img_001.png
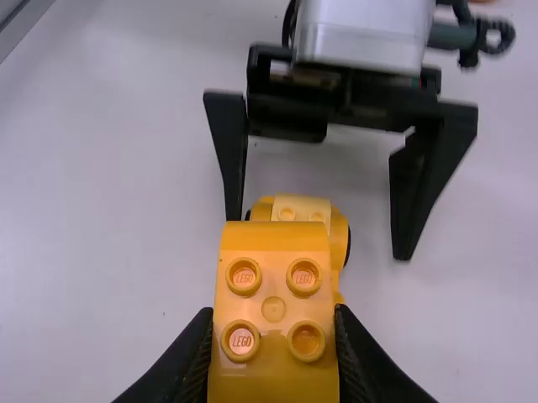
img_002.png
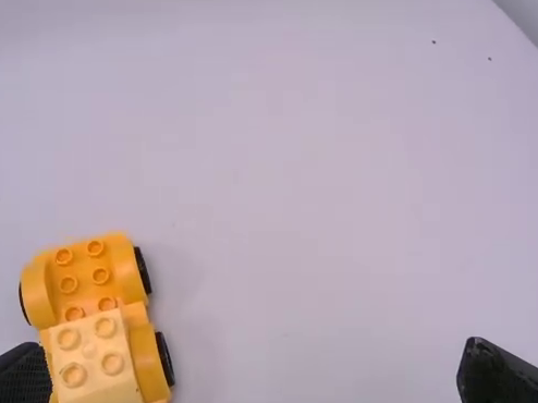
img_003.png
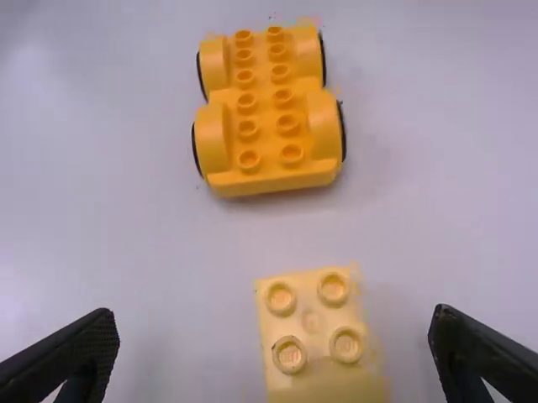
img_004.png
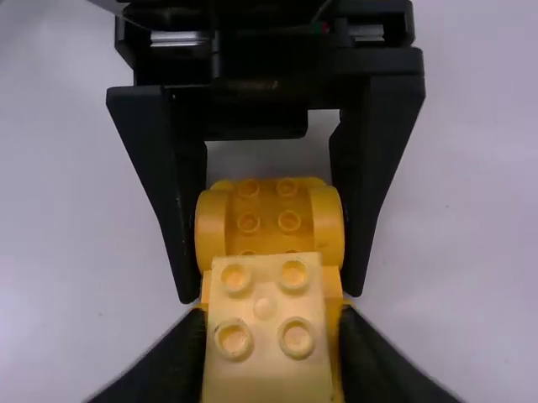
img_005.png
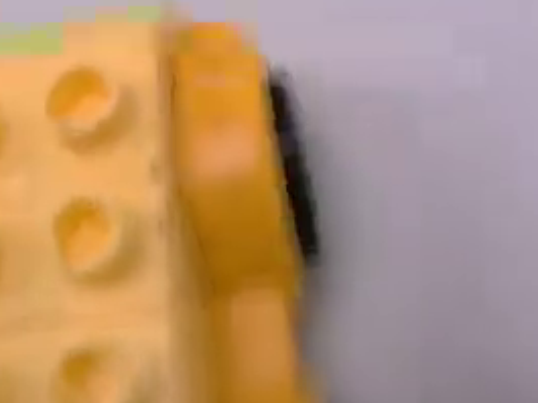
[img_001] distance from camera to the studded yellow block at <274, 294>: 0.088 m.
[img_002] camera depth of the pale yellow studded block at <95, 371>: 0.173 m.
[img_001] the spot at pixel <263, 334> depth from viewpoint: 0.083 m.
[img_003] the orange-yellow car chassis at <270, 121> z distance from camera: 0.136 m.
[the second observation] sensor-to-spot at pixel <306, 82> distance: 0.326 m.
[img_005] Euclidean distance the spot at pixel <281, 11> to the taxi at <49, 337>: 0.078 m.
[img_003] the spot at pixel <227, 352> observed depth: 0.115 m.
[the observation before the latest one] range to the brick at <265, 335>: 0.084 m.
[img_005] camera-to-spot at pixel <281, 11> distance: 0.137 m.
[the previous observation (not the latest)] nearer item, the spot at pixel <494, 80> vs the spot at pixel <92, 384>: The spot at pixel <92, 384>.
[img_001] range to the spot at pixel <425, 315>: 0.191 m.
